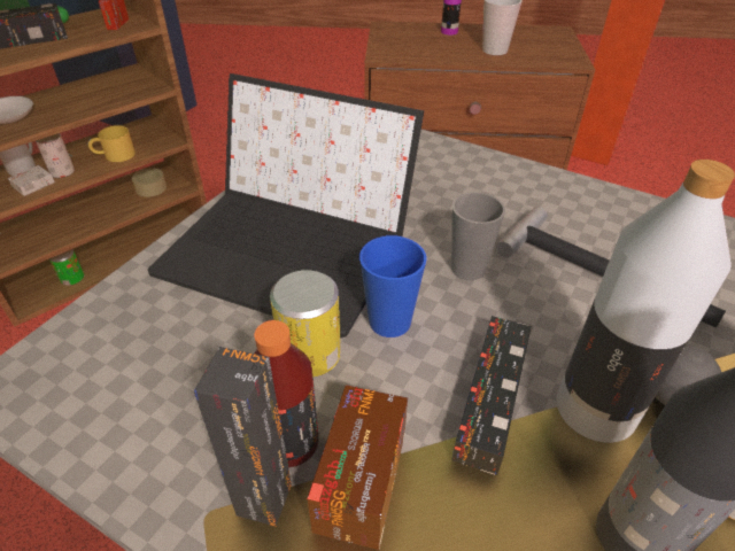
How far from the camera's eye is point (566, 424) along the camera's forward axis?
623 millimetres

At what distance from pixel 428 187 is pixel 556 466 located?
51.4 cm

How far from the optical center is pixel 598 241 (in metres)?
0.854

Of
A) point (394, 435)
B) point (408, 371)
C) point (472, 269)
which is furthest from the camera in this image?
point (472, 269)

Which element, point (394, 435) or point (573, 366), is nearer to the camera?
point (394, 435)

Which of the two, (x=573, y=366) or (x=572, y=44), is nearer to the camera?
(x=573, y=366)

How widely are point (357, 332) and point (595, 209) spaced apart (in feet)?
1.513

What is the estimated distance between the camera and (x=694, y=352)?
604 mm

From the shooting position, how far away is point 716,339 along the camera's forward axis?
0.715 meters

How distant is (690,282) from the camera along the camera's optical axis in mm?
448

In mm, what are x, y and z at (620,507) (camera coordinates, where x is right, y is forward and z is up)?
(217, 488, -200)

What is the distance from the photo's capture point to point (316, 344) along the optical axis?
0.625 meters

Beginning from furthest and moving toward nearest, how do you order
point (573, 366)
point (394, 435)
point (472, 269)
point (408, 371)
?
point (472, 269) > point (408, 371) > point (573, 366) > point (394, 435)

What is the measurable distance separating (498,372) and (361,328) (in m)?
0.185

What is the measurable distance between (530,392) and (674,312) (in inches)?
8.73

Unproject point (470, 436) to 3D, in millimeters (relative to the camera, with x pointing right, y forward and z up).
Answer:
(103, 568, -161)

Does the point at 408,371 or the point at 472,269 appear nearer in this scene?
the point at 408,371

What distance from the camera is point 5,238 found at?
1.751m

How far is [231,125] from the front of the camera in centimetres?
87.4

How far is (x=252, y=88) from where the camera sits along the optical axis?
2.754 ft

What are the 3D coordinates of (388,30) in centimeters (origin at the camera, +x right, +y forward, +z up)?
(5.4, 143.3, 61.8)

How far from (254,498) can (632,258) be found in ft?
1.267

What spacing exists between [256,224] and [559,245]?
17.55 inches
